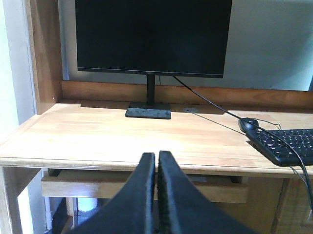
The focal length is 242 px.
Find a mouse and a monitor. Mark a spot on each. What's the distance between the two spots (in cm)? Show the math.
Mouse: pixel (249, 125), depth ~ 81.6 cm
Monitor: pixel (152, 36), depth ~ 85.4 cm
Offset in the image plane ~ 44.8 cm
Depth offset = 85.4 - 81.6 = 3.8 cm
Straight-line distance = sqrt(offset in the image plane**2 + depth offset**2) = sqrt(44.8**2 + 3.8**2) = 45.0 cm
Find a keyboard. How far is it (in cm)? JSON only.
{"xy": [276, 148], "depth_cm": 66.4}
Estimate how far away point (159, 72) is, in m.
0.896
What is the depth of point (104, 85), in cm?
104.7
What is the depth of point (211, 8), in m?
0.831
